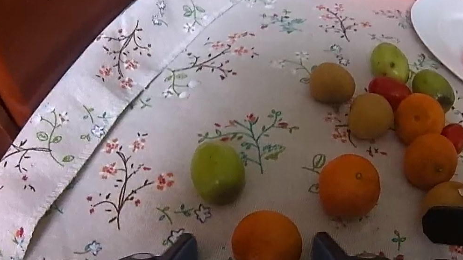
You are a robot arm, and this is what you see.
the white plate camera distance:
305 mm
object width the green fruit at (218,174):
27 mm
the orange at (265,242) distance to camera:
146 mm
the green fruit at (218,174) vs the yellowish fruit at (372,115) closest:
the green fruit
